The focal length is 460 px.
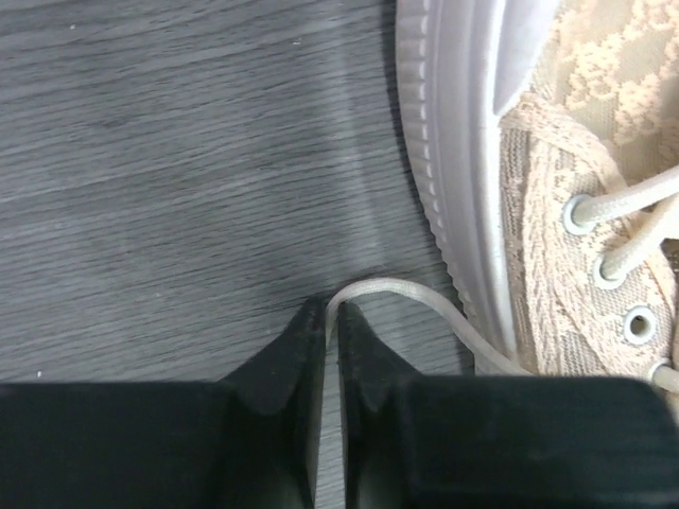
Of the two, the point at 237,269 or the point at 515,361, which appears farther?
the point at 237,269

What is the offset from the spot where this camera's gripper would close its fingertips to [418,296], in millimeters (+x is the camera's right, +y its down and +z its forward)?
(29, -5, 2)

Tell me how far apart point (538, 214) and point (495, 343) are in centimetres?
3.8

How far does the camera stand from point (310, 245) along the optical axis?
0.144 metres

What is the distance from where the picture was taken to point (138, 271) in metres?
0.138

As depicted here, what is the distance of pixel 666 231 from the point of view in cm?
10.2

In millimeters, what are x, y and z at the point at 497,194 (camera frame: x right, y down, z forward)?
(35, -13, 102)

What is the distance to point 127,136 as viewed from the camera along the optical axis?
0.127m

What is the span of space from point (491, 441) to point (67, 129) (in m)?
0.134

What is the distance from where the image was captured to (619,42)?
9.9 centimetres

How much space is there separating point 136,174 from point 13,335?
0.064 m

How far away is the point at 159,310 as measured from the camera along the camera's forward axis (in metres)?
0.143

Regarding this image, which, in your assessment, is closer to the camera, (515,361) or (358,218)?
(515,361)

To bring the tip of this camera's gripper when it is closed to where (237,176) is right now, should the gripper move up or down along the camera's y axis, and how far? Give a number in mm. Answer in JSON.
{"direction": "up", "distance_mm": 42}

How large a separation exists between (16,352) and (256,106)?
10.5 centimetres

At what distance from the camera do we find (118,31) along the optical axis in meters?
0.120

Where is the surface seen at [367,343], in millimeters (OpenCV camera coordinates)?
(6, 20, 106)

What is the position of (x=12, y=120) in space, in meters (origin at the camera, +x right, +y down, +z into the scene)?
(-0.088, -0.036, 0.122)

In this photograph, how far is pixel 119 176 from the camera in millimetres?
130

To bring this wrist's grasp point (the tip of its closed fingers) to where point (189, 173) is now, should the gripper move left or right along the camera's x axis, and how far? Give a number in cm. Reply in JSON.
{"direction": "left", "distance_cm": 4.0}

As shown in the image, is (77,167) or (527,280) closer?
(527,280)

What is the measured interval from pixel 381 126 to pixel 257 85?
38mm

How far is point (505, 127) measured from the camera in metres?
0.097

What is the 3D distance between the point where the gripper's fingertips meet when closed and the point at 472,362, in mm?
57

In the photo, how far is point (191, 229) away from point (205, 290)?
20mm
